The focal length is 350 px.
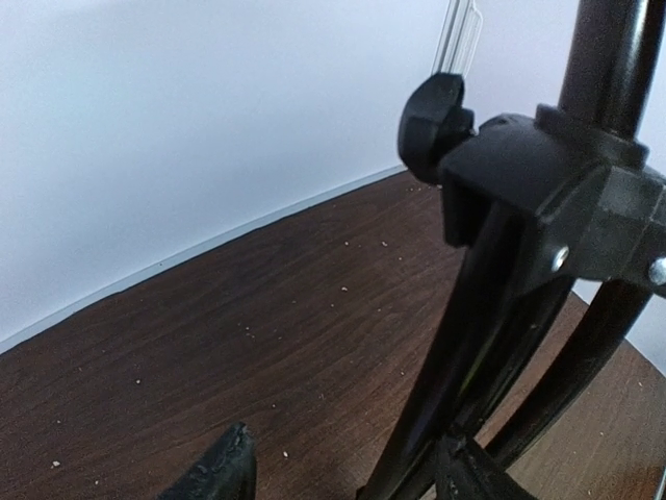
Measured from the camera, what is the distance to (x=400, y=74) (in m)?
0.553

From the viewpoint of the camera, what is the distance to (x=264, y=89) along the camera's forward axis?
411 mm

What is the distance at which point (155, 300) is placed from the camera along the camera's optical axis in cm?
40.3

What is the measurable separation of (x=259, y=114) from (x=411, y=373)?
1.243 feet

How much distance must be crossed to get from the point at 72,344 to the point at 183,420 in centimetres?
18.2

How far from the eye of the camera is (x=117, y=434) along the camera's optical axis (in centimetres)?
28.0

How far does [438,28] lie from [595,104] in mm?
647

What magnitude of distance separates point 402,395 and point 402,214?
0.324 meters

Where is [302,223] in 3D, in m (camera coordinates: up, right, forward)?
(0.057, -0.061, 0.539)

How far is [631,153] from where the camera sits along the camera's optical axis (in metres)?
0.043

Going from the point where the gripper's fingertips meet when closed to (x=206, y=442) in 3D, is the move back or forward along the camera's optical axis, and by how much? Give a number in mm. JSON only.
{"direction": "forward", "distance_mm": 206}

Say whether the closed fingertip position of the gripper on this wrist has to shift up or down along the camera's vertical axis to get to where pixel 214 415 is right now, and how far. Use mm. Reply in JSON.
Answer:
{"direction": "down", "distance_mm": 106}

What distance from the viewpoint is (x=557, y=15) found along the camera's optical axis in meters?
0.397

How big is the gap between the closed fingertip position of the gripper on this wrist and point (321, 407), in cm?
27.2

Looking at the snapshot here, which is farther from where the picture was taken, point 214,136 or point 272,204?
point 272,204

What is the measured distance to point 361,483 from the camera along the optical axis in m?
0.294

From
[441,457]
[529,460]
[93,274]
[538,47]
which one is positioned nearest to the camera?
[441,457]

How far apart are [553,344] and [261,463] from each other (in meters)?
0.417

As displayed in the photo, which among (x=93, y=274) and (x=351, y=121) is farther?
(x=351, y=121)

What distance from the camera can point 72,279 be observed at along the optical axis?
0.366 meters

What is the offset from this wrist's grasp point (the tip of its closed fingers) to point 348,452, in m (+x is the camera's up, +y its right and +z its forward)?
(-0.138, 0.005, 0.221)

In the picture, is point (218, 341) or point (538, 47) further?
point (538, 47)

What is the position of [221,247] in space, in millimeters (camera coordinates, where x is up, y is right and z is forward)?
(19, -173, 482)

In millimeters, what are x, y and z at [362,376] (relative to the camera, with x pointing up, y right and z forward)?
(-130, 23, 377)

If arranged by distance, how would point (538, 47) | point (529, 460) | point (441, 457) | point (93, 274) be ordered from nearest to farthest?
point (441, 457), point (529, 460), point (93, 274), point (538, 47)

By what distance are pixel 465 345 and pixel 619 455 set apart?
0.489 metres

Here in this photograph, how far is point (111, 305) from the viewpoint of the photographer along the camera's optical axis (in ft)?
1.263
